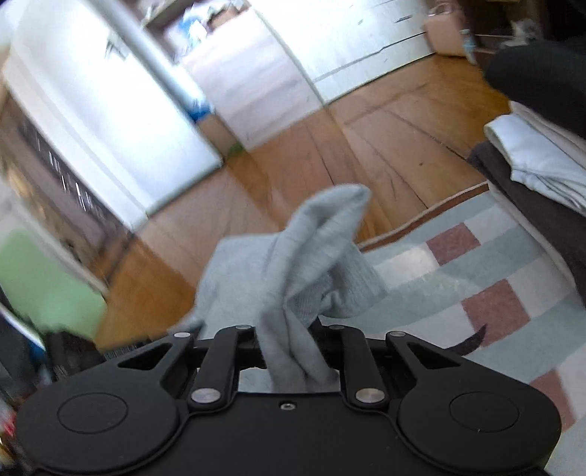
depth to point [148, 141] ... 133.5cm
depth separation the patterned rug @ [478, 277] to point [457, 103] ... 32.4cm
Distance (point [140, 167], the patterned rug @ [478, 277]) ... 168.3cm
